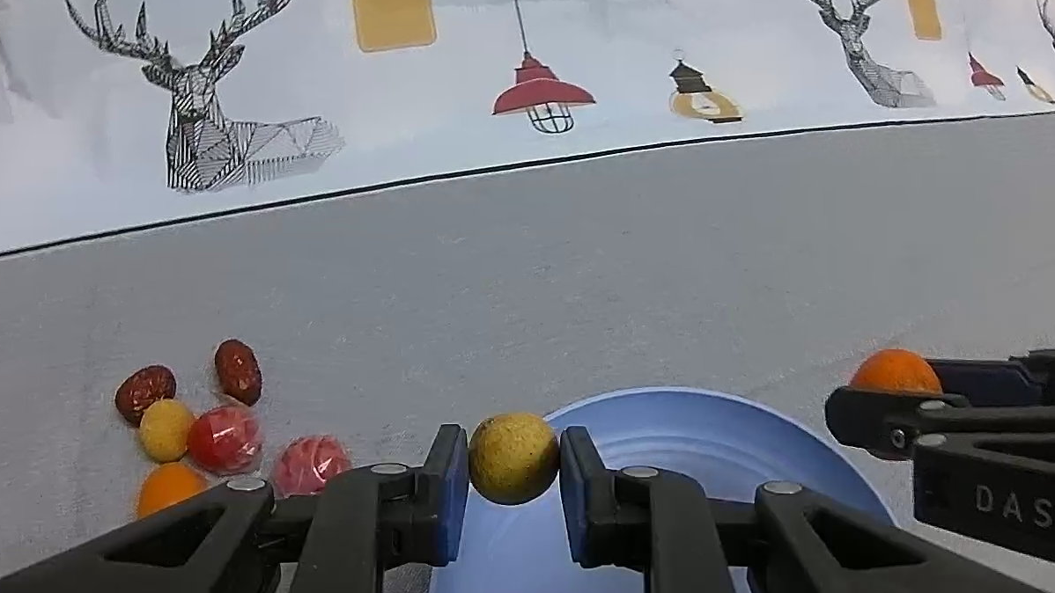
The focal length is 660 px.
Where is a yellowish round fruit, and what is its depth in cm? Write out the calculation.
Location: (512, 457)
Edges: (514, 413), (514, 506)
Apparent size = 506 - 413 = 93 px
Actual size: about 2.1 cm
Depth = focal length * actual size / apparent size = 660 * 2.1 / 93 = 14.9 cm
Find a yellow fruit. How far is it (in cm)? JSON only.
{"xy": [165, 430], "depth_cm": 25.1}
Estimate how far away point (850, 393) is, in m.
0.18
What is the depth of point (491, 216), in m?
0.40
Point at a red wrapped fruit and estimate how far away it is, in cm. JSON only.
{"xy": [226, 441], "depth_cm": 24.6}
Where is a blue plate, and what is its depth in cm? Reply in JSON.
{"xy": [713, 426], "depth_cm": 28.2}
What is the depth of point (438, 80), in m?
0.46
